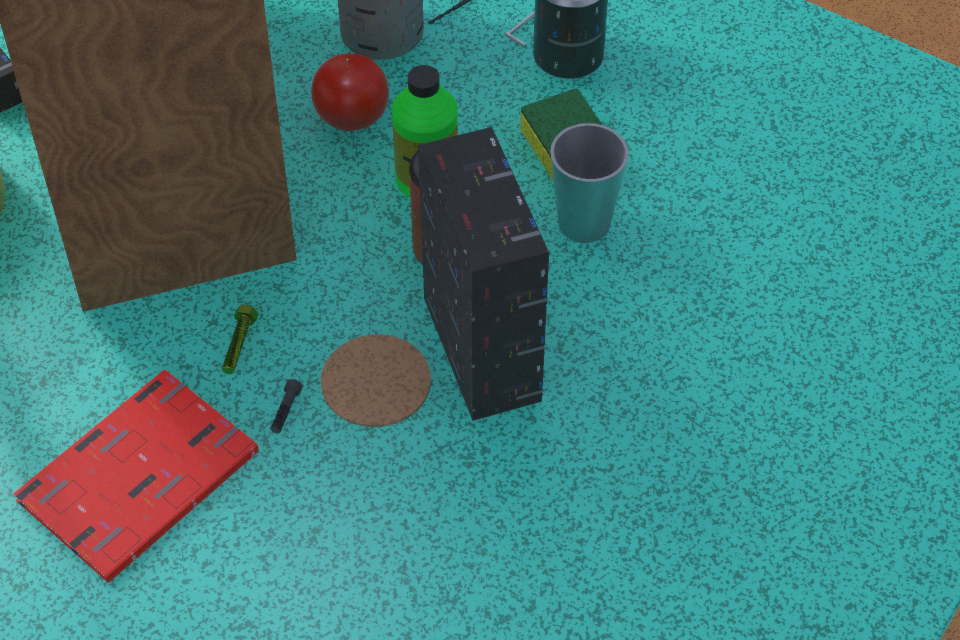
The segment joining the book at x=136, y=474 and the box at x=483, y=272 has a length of 0.4 metres.
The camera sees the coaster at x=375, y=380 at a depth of 1.7 metres.
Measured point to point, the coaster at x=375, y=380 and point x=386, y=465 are 0.1 metres apart.
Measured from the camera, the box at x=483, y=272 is 1.5 metres away.
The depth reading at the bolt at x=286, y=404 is 1.7 metres.
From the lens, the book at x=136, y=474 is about 1.6 metres away.
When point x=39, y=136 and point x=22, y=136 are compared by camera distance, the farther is point x=22, y=136.
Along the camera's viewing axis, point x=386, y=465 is 1.6 metres out.
